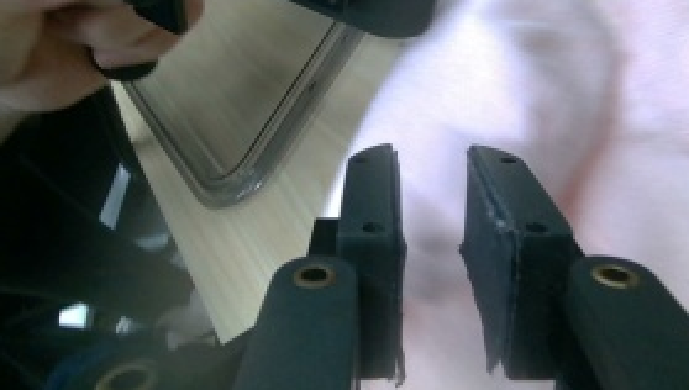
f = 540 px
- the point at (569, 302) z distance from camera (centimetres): 6.6
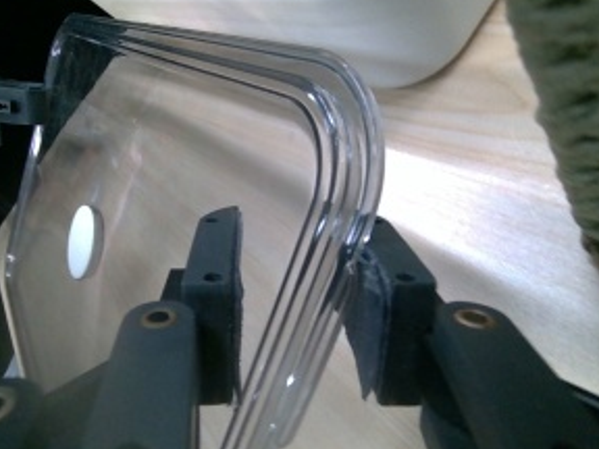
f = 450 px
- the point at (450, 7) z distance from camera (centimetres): 15.5
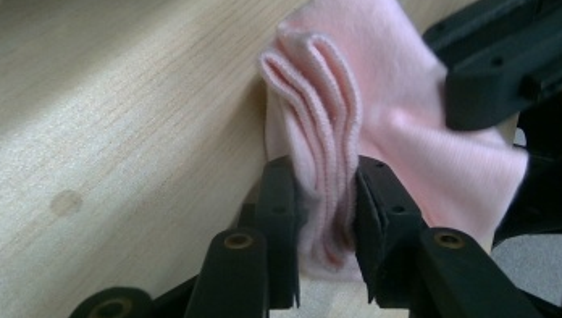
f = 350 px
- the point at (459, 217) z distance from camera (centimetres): 9.4
